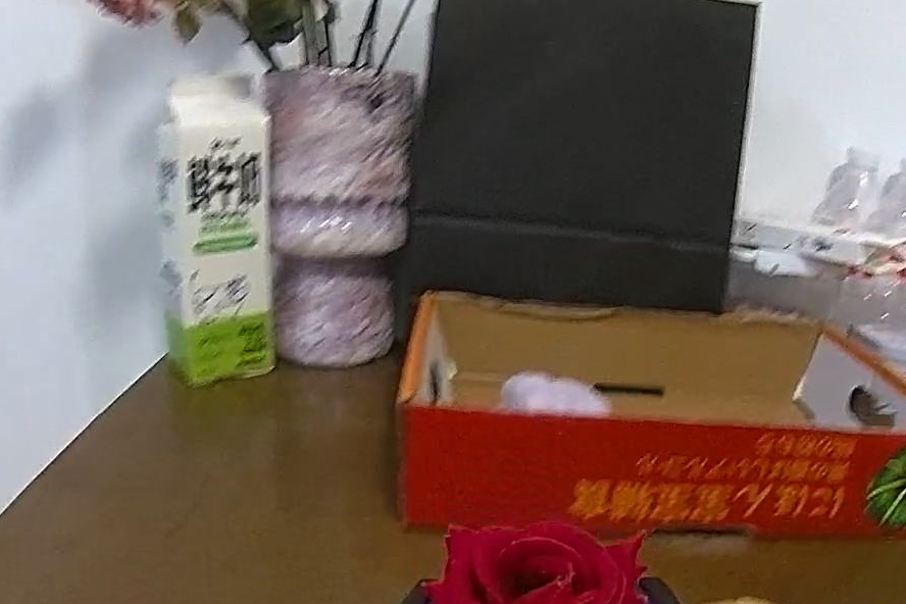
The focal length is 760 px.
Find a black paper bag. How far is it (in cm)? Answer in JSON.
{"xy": [582, 137], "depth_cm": 55.0}
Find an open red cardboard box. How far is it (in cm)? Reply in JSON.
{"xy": [669, 444], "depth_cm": 37.3}
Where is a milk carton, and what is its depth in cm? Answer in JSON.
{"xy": [216, 239], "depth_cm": 51.0}
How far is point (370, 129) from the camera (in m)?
0.530
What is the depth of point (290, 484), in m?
0.417
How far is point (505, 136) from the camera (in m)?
0.549
